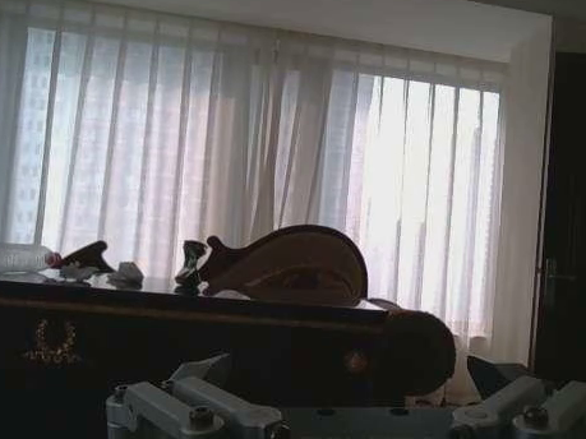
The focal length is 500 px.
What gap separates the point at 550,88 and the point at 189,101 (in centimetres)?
210.9

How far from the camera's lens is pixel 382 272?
3315 millimetres

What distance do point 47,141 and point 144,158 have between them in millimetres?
581

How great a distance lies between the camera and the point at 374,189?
335.4 cm

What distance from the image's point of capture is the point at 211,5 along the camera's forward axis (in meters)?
2.977

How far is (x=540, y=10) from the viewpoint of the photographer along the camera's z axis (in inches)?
99.51

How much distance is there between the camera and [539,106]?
2543 mm

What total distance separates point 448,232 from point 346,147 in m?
0.910

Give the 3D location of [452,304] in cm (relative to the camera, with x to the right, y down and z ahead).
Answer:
(109.6, 58.2, 333.9)

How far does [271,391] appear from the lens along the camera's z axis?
91.3 cm

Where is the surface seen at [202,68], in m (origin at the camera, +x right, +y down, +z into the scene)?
(-0.572, -0.964, 3.294)

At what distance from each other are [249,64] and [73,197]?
4.547 feet

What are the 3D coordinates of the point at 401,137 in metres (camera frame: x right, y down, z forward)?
(0.742, -0.559, 3.399)

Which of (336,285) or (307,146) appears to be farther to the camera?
(307,146)

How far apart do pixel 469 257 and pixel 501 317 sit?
2.333 feet

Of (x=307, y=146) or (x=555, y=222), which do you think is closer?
(x=555, y=222)

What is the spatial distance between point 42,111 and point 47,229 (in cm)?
72.2

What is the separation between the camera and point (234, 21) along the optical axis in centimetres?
318.8

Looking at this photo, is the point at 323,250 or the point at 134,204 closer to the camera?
the point at 323,250

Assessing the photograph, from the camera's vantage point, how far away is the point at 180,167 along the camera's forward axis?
3236 millimetres

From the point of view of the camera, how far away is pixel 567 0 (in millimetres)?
2543
